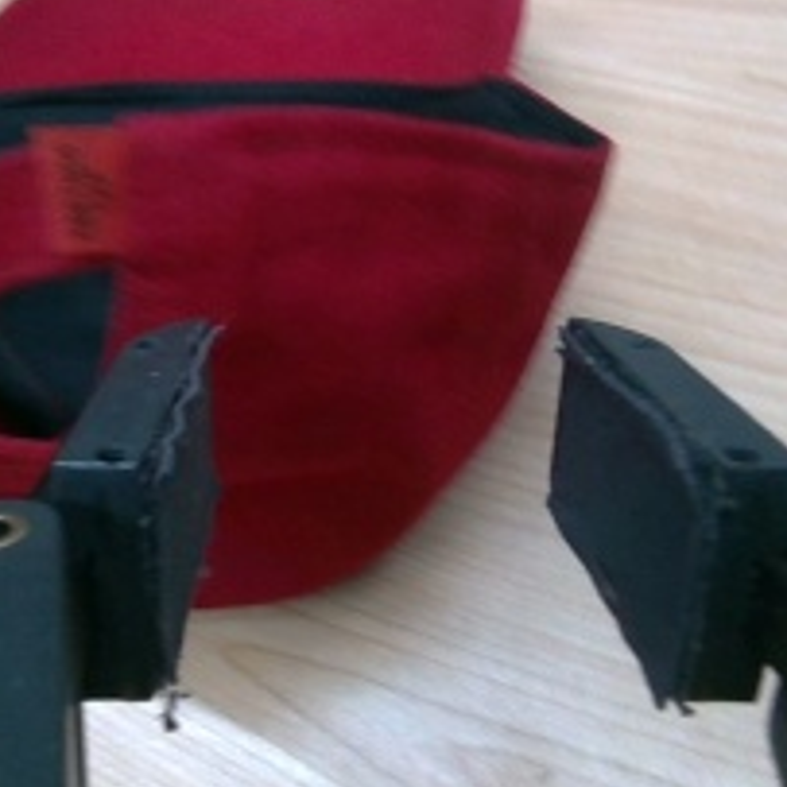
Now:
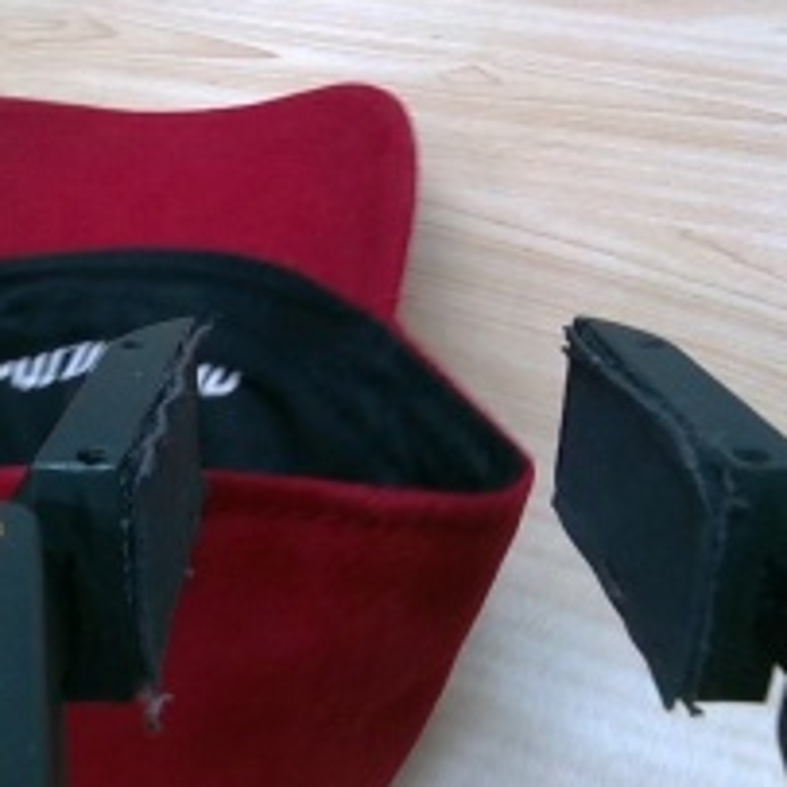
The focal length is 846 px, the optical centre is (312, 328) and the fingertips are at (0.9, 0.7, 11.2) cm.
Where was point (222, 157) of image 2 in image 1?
[345, 16]
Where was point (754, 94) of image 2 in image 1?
out of view
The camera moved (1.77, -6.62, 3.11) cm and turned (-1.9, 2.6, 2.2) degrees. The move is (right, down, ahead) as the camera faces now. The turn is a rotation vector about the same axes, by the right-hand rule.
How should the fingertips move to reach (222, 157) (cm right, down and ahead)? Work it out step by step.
Match in image 1: (345, 16)
Lens distortion: small
Without the rotation = (345, 16) rotated by (1.9, -2.6, -2.2) degrees = (294, -16)
Shift in y = -16 - 157 = -173 px
Pixels from centre = -16 - 328 = -344 px
Depth = (focal length × move down - pixels from centre × move ahead) / shift = (846 × (-6.62) - (-344) × 3.11) / (-173) = (-5600.52 - (-1069.84)) / (-173) = -4530.68 / (-173) = 26.2 cm
Right of the camera = (x - centre x) × depth / focal length = (222 - 312) × 26.2 / 846 = -2.8 cm
Down from the camera = (y - centre y) × depth / focal length = (157 - 328) × 26.2 / 846 = -5.3 cm
From the fingertips = (right, down, depth) - fingertips = (-2.8, -5.3, 26.2) - (0.9, 0.7, 11.2) = (-3.7, -6.0, 15.0) cm
Between the fingers? no
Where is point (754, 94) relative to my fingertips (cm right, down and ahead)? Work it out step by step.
Match in image 1: out of view, so can't triangulate
Depth ≈ 26.7 cm
Right of the camera ≈ 14.1 cm
Down from the camera ≈ -7.4 cm
From the fingertips = (right, down, depth) - fingertips = (14.1, -7.4, 26.7) - (0.9, 0.7, 11.2) = (13.2, -8.1, 15.5) cm
Between the fingers? no
